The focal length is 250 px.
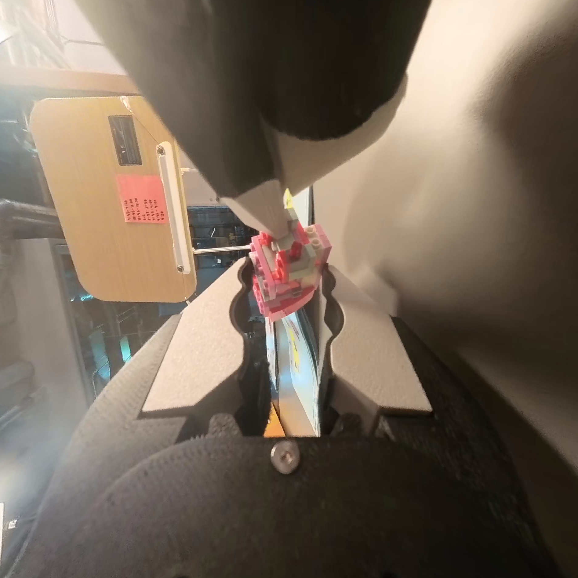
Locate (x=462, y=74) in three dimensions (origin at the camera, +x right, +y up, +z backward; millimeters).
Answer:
(54, 66, -76)

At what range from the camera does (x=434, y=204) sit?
9.0cm

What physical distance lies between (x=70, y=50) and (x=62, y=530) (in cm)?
596.6

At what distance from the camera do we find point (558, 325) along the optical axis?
0.190 ft

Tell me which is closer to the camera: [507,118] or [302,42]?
[302,42]

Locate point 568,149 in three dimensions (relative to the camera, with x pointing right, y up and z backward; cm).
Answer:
(6.1, 3.1, -5.4)

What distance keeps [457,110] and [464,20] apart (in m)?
0.024

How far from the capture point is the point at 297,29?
0.035 metres

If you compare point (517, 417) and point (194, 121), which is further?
point (517, 417)

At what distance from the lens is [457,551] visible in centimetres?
3.9

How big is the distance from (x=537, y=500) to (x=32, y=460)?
411.9 centimetres

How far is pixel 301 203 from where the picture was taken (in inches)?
9.46

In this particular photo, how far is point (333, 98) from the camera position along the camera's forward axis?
0.042m

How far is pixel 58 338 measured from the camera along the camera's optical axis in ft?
8.136

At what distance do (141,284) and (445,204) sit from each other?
526 mm

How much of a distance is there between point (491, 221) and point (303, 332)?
179 millimetres

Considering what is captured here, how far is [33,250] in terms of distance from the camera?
2306 millimetres

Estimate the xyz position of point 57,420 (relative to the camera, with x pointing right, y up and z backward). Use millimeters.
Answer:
(-2434, -1389, -2599)

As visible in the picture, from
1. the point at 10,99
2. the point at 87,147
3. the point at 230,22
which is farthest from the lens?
the point at 10,99

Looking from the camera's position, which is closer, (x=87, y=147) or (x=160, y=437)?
(x=160, y=437)

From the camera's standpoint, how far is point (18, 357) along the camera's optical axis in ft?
7.923

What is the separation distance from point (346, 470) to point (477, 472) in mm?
28

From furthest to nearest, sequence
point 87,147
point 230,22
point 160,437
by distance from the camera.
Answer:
1. point 87,147
2. point 160,437
3. point 230,22
